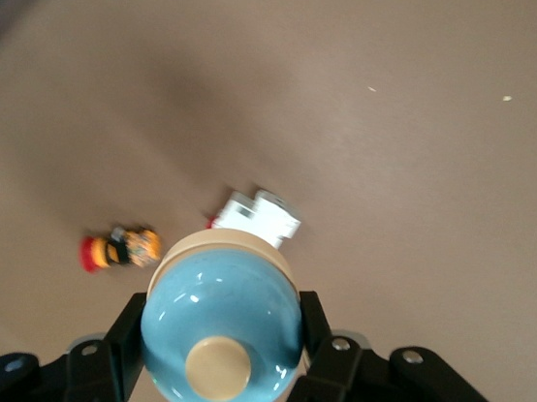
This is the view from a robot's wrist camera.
1. the red-and-yellow push button, width
To grasp the red-and-yellow push button, the gripper must open about 4.0 centimeters.
2. length the red-and-yellow push button please
End to end, the red-and-yellow push button spans about 8.5 centimeters.
3. what is distance between the red-and-yellow push button at (x=122, y=248) and the white breaker at (x=263, y=217)
From the red-and-yellow push button to the white breaker it is 15.0 centimeters.
